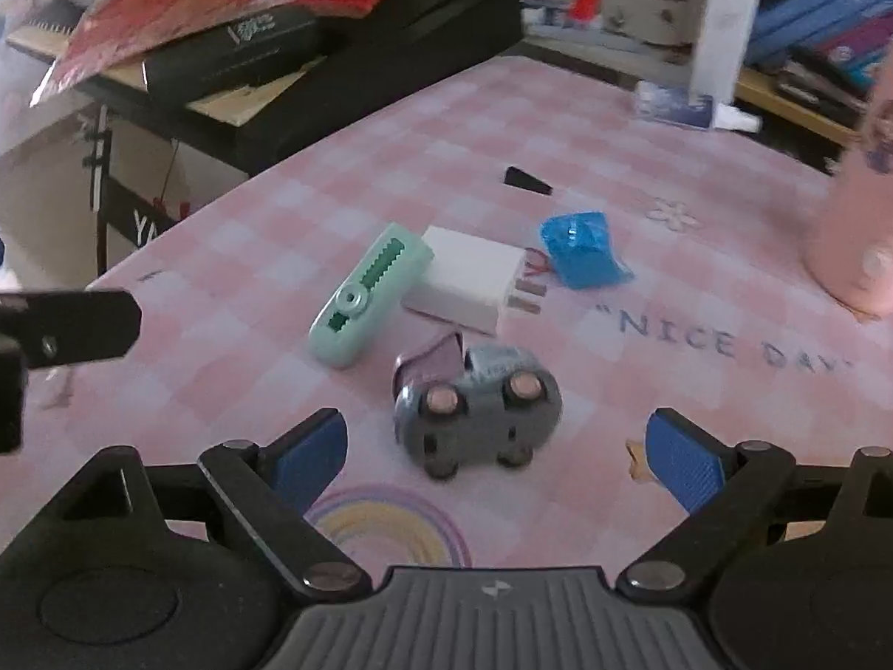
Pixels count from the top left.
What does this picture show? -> It shows a gripper reaching over a pink checked tablecloth with a small toy car, a mint green gadget, a white charger and a blue packet on it.
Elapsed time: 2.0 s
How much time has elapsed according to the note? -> The elapsed time is 2.0 s.
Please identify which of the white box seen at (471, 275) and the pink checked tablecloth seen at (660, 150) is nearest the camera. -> The white box.
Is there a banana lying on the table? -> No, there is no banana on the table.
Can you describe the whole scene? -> Small items, including an overturned toy car, a white plug and a shiny blue packet, sit on a pink and white checked cloth printed with a rainbow and lettering. Dark gripper jaws with blue pads come in from the bottom of the view. Around the table are a pink container, a white tube and some cluttered surfaces in the background.
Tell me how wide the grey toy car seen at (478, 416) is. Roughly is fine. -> 6 centimeters.
